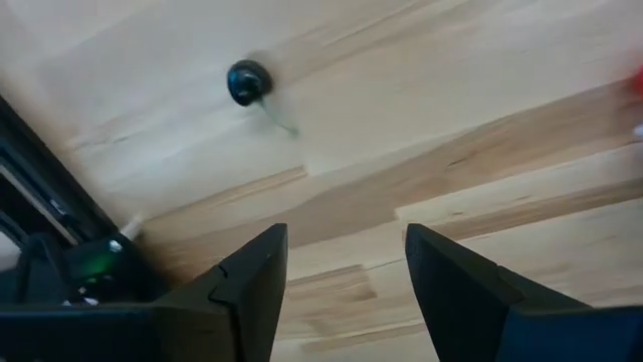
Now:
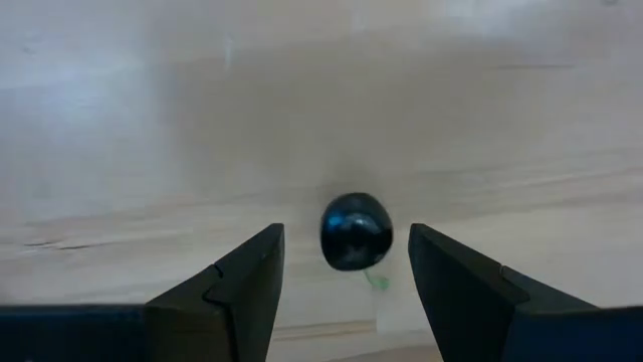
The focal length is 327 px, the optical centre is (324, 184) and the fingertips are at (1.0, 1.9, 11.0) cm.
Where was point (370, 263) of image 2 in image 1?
[256, 97]
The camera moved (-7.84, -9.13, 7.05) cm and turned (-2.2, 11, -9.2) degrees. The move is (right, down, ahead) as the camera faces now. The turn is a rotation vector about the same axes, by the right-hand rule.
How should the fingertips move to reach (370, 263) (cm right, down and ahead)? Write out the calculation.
Same point in image 1: (256, 97)
Lens distortion: small
With the camera's turn undone = (256, 97) rotated by (2.2, -11, 9.2) degrees = (203, 62)
Parallax in y = 62 - 263 = -201 px
Pixels from centre = 62 - 184 = -122 px
Depth = (focal length · move down - pixels from centre · move ahead) / parallax = (327 · (-9.13) - (-122) · 7.05) / (-201) = (-2985.51 - (-860.1)) / (-201) = -2125.41 / (-201) = 10.6 cm
Right of the camera = (x - centre x) · depth / focal length = (370 - 324) · 10.6 / 327 = 1.5 cm
Down from the camera = (y - centre y) · depth / focal length = (263 - 184) · 10.6 / 327 = 2.6 cm
From the fingertips = (right, down, depth) - fingertips = (1.5, 2.6, 10.6) - (1.0, 1.9, 11.0) = (0.5, 0.7, -0.4) cm
Between the fingers? yes
